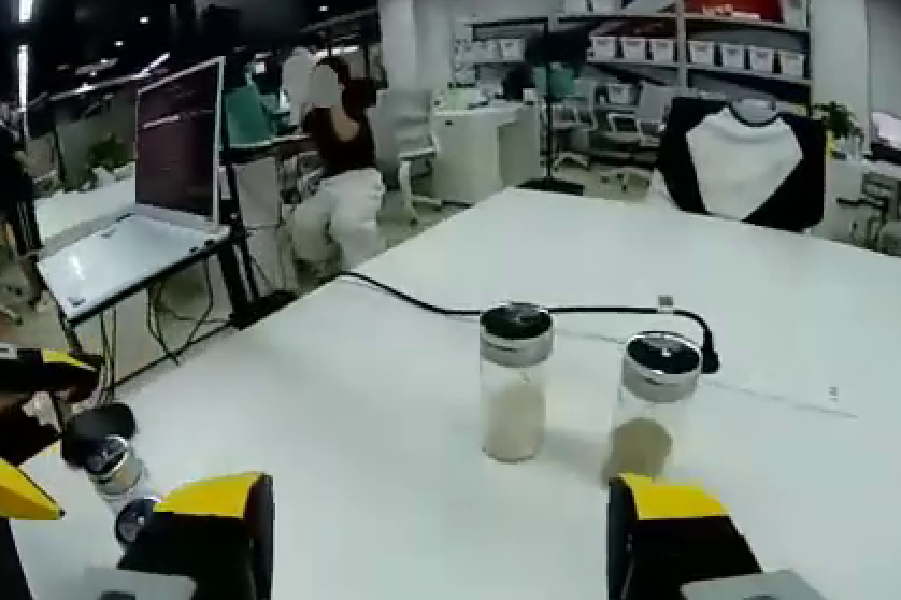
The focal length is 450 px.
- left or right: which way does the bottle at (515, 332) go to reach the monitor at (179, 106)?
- Left.
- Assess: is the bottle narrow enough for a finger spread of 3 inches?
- Yes.
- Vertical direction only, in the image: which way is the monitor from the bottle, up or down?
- Up.
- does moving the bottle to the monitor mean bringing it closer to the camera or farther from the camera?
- Farther.
